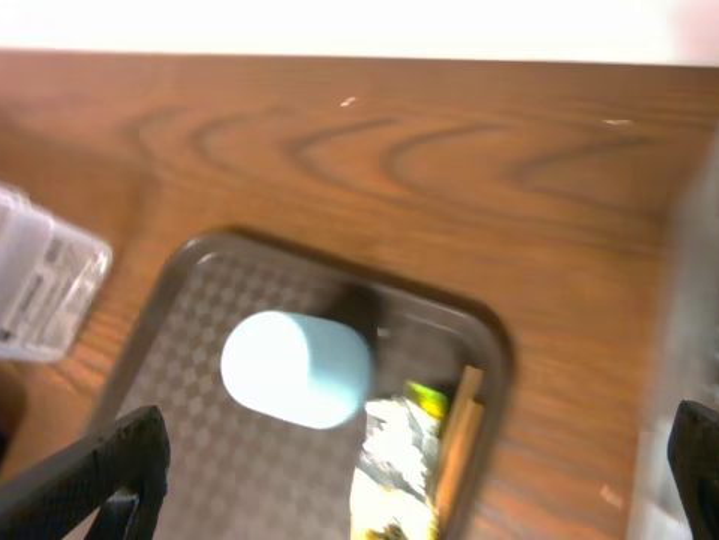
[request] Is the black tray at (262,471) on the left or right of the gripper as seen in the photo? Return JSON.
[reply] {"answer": "left"}
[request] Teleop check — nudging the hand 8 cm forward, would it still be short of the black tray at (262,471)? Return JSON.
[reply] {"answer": true}
